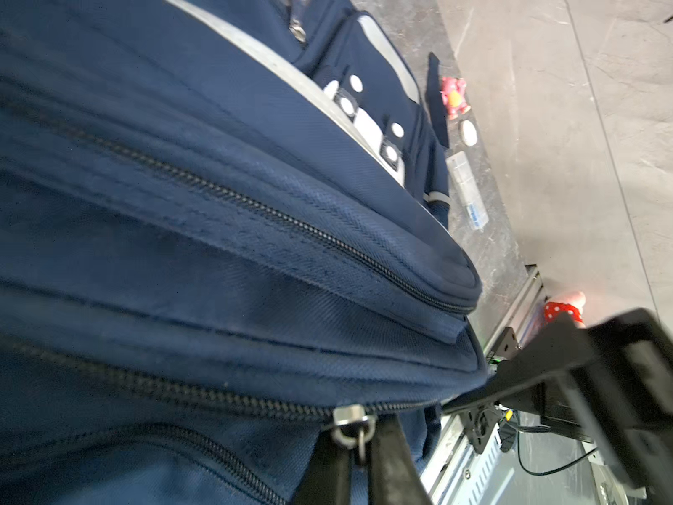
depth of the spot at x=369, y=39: 29 cm
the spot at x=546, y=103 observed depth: 50 cm
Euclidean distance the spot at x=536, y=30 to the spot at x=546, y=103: 12 cm
